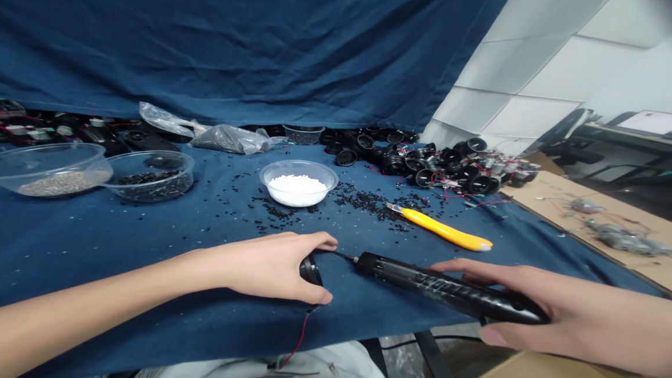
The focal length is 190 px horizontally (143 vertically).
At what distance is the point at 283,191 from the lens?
0.321 m

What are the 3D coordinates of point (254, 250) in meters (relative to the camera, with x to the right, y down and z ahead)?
(-0.072, 0.072, 0.155)

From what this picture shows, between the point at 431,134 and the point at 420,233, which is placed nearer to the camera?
the point at 420,233

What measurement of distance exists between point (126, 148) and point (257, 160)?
0.288 metres

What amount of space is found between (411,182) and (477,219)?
164 mm

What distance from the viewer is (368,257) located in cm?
24.2

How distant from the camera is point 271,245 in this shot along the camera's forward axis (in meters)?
0.169

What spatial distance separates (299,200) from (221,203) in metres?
0.140

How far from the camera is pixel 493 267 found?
0.606ft

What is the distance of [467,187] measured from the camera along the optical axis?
49.5 cm

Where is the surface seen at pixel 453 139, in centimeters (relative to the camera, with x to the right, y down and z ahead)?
(37.3, -21.0, 65.6)

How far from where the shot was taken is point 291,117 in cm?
58.7

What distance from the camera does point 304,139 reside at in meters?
0.615

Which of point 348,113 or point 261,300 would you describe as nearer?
point 261,300

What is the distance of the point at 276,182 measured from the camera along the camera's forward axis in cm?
35.4

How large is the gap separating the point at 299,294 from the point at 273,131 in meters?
0.593

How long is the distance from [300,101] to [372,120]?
250 mm

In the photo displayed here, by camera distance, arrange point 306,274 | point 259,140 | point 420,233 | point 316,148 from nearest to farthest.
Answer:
point 306,274 → point 420,233 → point 259,140 → point 316,148

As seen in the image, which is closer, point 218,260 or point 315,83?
point 218,260

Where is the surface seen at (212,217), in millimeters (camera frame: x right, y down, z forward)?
(-201, 61, 279)

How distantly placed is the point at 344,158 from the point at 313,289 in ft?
1.387

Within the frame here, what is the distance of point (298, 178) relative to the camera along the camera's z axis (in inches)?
15.05

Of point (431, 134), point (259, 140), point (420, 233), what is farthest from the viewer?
point (431, 134)
